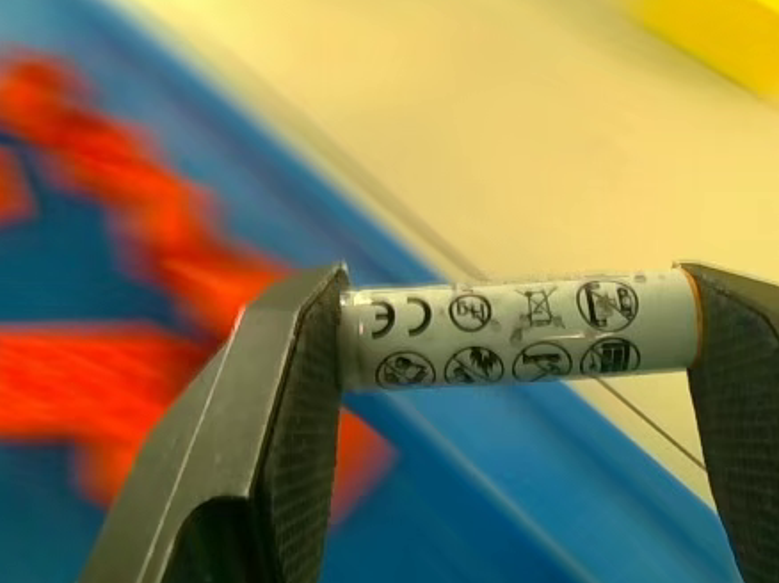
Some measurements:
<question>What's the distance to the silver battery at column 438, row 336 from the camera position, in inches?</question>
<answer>3.5 in.</answer>
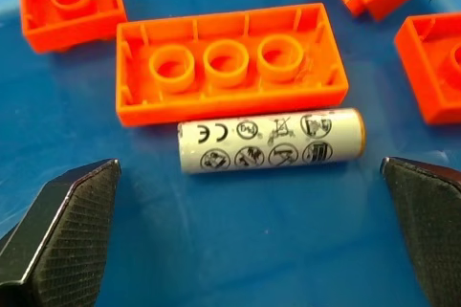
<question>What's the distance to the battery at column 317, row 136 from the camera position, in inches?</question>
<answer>3.9 in.</answer>
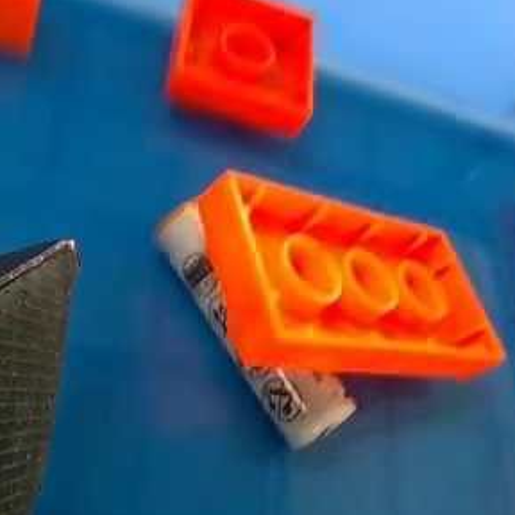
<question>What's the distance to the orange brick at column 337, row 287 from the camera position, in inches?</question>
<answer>5.7 in.</answer>
